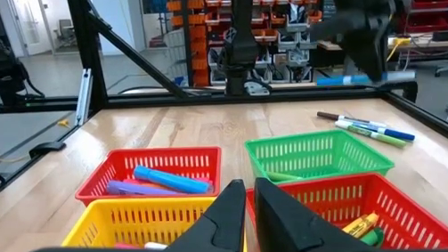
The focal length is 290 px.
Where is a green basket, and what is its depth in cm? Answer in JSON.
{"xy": [325, 153], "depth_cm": 42.7}
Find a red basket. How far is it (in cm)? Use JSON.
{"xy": [346, 197], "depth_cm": 32.2}
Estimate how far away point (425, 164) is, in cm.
42.9
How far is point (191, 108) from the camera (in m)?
0.74
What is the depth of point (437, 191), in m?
0.37
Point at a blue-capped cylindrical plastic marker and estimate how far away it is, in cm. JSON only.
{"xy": [178, 182], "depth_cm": 36.1}
